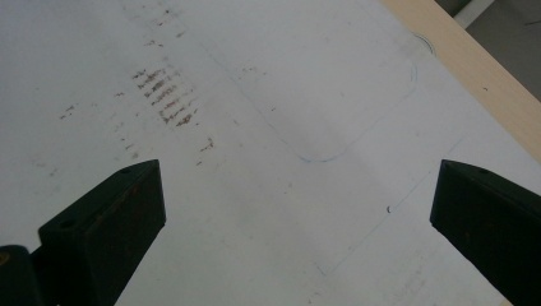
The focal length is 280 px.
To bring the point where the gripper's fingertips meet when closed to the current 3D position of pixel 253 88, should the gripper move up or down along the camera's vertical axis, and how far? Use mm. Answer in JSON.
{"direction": "up", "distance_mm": 71}

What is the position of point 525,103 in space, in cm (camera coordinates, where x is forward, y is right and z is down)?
(32.7, 30.2, -5.8)

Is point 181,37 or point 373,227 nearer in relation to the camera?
point 373,227

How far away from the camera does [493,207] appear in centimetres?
7.2

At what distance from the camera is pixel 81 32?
276 mm

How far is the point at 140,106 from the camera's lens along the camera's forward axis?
0.861 ft

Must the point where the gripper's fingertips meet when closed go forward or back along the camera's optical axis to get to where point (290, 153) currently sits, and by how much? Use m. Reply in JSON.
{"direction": "forward", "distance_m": 0.153}

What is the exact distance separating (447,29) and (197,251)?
15.38 inches

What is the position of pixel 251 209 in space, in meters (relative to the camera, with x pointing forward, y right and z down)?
(0.249, -0.016, 0.051)

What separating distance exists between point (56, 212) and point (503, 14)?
1.593 m

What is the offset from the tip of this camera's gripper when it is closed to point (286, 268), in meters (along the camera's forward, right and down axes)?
(0.126, 0.005, 0.093)

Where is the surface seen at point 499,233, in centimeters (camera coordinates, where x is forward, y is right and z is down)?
(7.1, 5.9, 2.1)

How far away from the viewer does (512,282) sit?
68 mm

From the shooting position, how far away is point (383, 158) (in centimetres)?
27.4

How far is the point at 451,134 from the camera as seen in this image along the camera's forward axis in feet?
0.947

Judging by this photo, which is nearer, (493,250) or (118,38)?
(493,250)

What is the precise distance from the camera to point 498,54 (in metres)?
1.096

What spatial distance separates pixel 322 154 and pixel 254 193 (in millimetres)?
75

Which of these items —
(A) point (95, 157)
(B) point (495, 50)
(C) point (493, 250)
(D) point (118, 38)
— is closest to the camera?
(C) point (493, 250)

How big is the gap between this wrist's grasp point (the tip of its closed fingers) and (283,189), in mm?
146

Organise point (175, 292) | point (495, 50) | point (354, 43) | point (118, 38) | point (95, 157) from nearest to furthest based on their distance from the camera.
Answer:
point (175, 292), point (95, 157), point (118, 38), point (354, 43), point (495, 50)

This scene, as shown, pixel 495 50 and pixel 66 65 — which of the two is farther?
pixel 495 50

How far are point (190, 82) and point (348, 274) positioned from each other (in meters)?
0.233

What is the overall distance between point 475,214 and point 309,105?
215mm

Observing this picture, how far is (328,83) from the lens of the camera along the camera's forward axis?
29.0cm

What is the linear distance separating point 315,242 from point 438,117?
7.34 inches

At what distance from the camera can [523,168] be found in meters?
0.286
